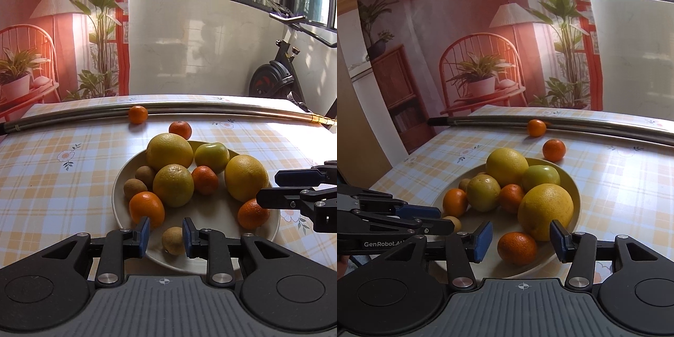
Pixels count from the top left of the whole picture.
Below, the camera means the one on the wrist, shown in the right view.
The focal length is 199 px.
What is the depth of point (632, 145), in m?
0.316
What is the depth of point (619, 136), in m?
0.333
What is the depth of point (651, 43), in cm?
82.8
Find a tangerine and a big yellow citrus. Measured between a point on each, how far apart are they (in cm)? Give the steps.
Tangerine: at (517, 248), depth ≈ 17.1 cm
Big yellow citrus: at (543, 210), depth ≈ 17.7 cm
Offset in the image plane ≈ 4.2 cm
Depth offset = 17.7 − 17.1 = 0.6 cm
Total distance = √(offset in the image plane² + depth offset²) = √(4.2² + 0.6²) = 4.2 cm
